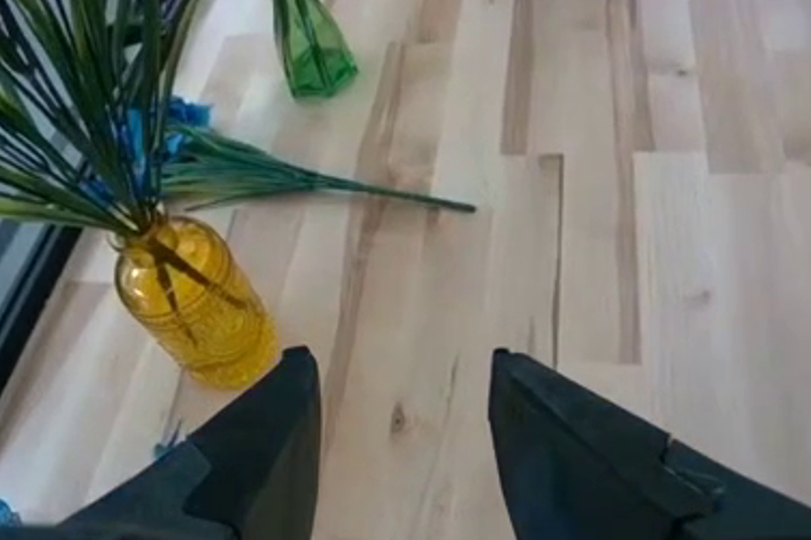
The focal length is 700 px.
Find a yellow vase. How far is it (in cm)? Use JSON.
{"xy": [196, 302], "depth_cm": 37.7}
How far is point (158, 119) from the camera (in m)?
0.304
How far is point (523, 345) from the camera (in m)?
0.397
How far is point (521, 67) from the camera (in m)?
0.528
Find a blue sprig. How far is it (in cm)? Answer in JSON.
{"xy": [293, 183], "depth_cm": 50.9}
